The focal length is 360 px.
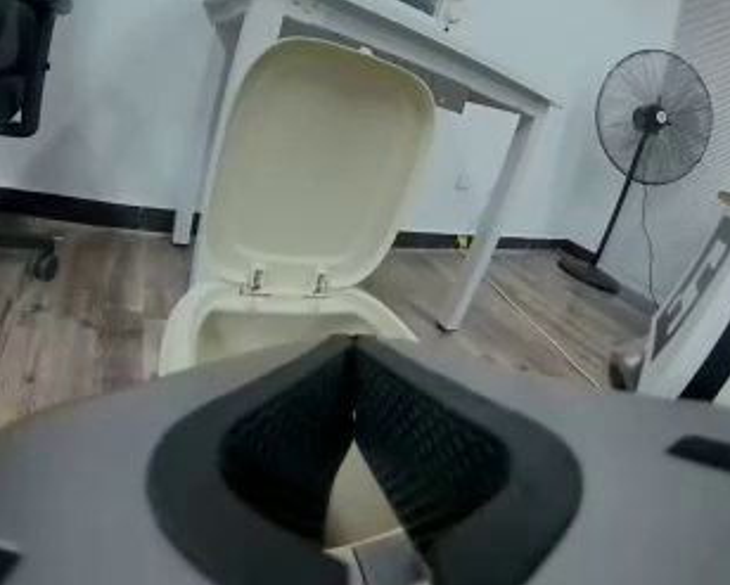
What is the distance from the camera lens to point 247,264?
33.3 cm

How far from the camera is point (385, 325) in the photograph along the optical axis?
387 millimetres

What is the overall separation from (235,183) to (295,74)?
104 millimetres

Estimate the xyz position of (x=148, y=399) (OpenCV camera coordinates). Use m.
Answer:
(-0.050, 0.028, 0.080)

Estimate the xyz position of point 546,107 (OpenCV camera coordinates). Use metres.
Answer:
(0.494, -0.454, 0.800)

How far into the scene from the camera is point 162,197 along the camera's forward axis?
3.271ft

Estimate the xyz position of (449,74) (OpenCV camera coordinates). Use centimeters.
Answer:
(17.5, -41.6, 60.1)

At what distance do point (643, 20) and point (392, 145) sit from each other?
2908 millimetres

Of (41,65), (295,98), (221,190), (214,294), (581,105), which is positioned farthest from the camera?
(581,105)

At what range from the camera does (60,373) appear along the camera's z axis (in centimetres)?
55.7

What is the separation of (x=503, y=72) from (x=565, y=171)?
175.7 cm

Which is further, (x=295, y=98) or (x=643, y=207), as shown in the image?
(x=643, y=207)

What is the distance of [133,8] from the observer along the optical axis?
24.56 inches

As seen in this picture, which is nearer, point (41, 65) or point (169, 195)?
point (41, 65)

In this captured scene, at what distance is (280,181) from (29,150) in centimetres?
100.0

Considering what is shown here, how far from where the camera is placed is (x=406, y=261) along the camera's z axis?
1534mm

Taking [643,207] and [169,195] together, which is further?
[643,207]

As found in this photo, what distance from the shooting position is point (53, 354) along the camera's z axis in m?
0.58

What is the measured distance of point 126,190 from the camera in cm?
92.9

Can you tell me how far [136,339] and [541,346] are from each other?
47.32 inches

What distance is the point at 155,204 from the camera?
99.9cm

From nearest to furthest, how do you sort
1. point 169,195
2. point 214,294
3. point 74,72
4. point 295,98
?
point 295,98 → point 214,294 → point 74,72 → point 169,195

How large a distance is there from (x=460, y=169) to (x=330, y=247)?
1387 millimetres
